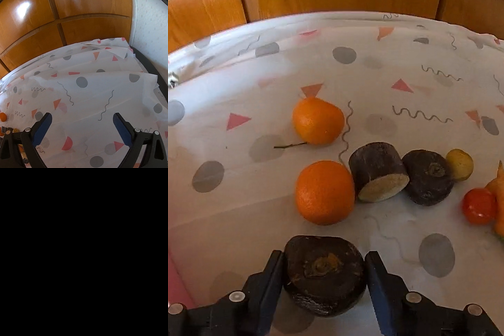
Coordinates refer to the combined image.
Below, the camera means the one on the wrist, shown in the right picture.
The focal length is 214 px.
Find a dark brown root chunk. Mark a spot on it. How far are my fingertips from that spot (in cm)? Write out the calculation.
Where the fingertips would meet: pixel (323, 255), depth ≈ 13.1 cm
Dark brown root chunk: pixel (325, 278), depth ≈ 10.0 cm
Forward = object depth − fingertip depth = 10.0 − 13.1 = -3.1 cm
Right of the fingertips ≈ 0.1 cm
Down from the fingertips ≈ 0.4 cm
Distance = √(forward² + right² + down²) = √((-3.1)² + 0.1² + 0.4²) = 3.1 cm
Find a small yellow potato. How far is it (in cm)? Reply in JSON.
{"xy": [459, 164], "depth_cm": 14.1}
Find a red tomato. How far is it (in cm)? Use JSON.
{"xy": [478, 206], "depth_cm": 12.6}
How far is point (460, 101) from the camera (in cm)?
20.4
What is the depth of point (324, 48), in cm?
22.1
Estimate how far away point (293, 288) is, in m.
0.099
